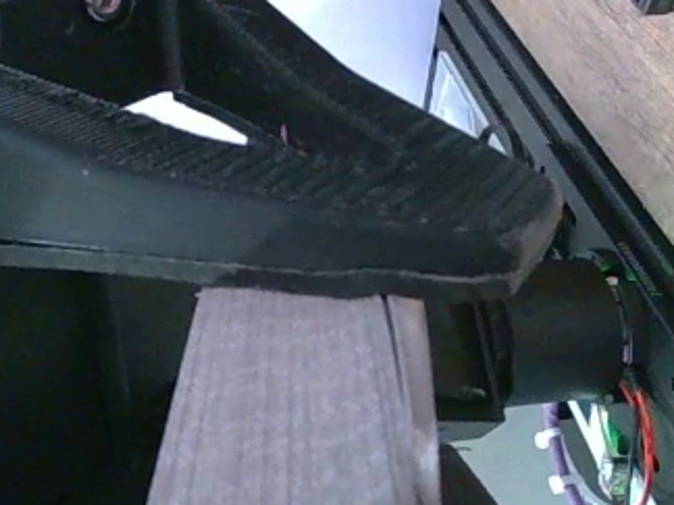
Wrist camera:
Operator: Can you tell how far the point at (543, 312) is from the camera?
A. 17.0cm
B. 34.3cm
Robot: B
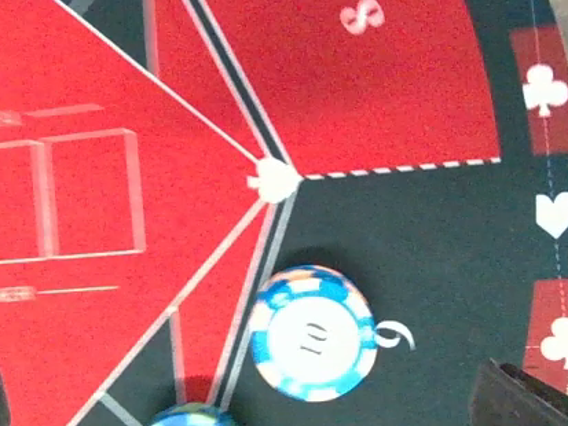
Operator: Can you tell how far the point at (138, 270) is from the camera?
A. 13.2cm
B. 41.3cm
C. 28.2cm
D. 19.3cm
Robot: D
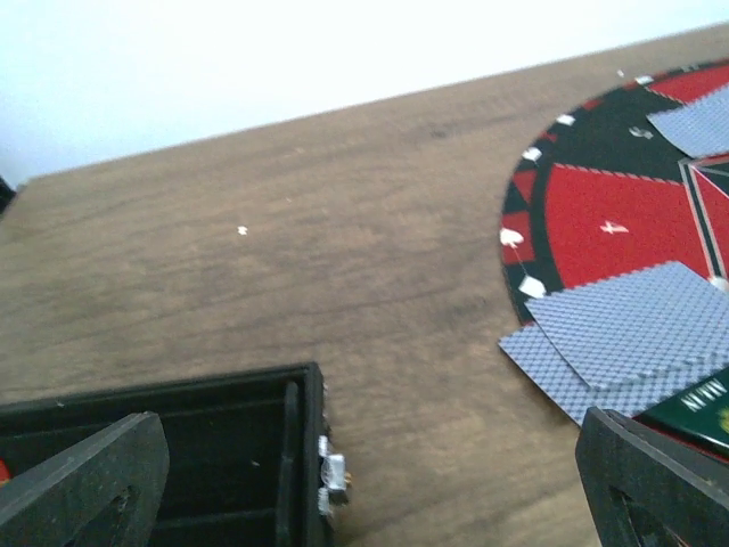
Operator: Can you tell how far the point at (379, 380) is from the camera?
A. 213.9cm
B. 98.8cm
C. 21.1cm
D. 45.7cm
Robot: C
